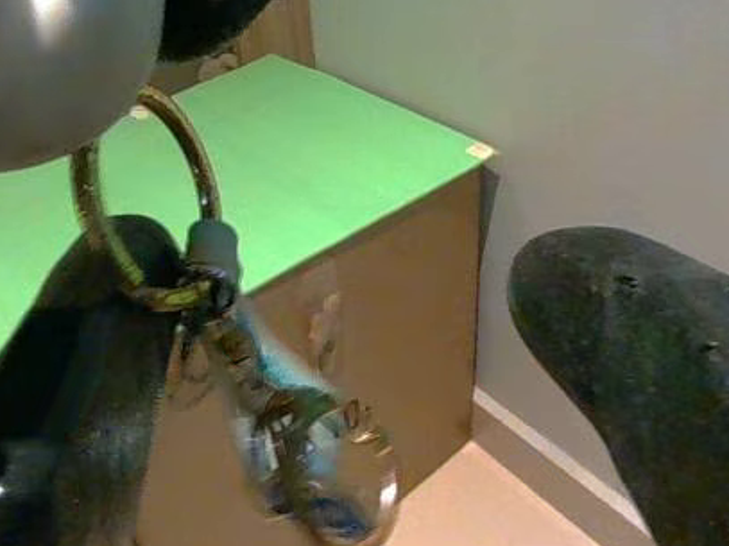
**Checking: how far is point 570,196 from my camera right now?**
0.751 meters.

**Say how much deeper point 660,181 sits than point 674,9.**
0.086 meters.

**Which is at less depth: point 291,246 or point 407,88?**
Point 291,246.

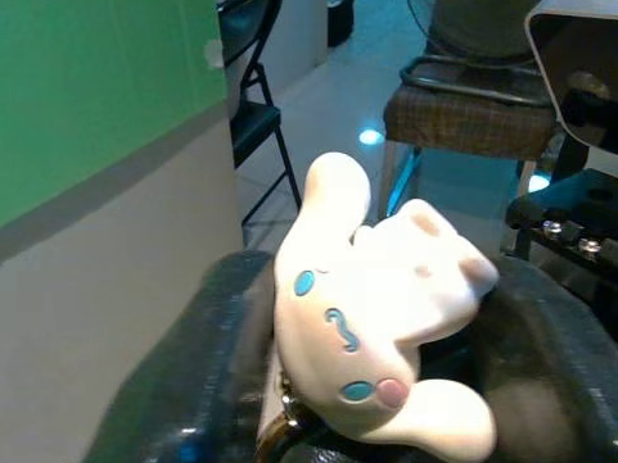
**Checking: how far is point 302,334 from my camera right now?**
0.081 meters.

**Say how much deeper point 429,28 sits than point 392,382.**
1.147 meters.

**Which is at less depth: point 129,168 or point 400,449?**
Point 400,449.

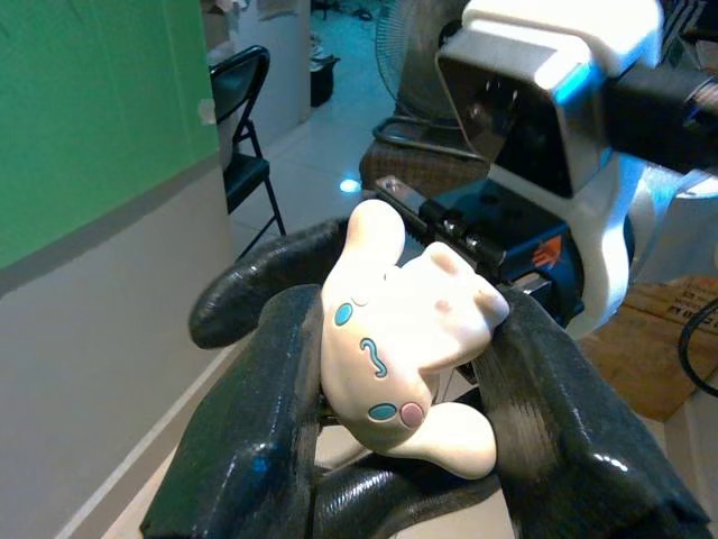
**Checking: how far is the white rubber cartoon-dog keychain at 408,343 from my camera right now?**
0.083 meters.

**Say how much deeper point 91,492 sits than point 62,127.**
0.270 meters.

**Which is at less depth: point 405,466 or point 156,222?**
Point 405,466.

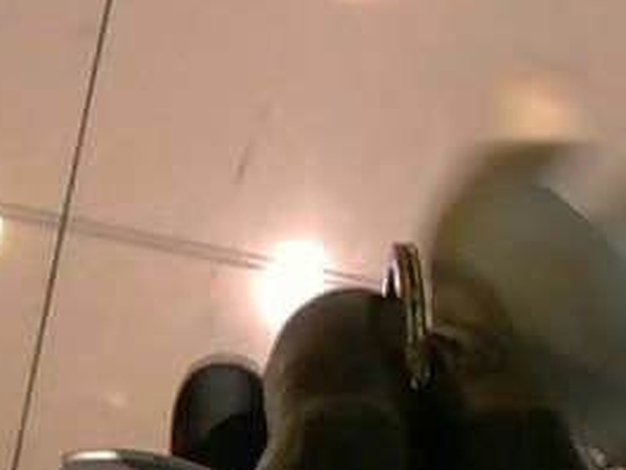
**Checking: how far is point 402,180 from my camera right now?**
0.603 meters.

